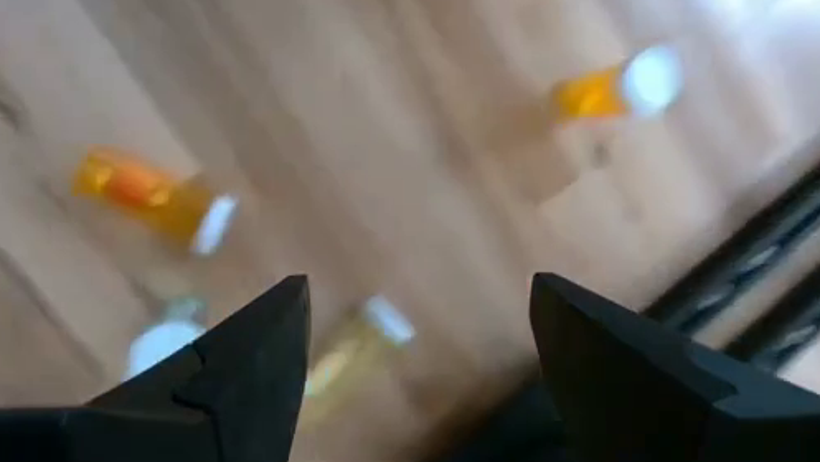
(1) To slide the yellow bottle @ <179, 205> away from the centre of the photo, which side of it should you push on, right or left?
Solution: right
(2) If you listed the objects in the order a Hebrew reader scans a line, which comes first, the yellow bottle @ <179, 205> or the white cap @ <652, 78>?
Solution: the white cap
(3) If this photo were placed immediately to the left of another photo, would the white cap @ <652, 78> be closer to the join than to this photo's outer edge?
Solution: yes
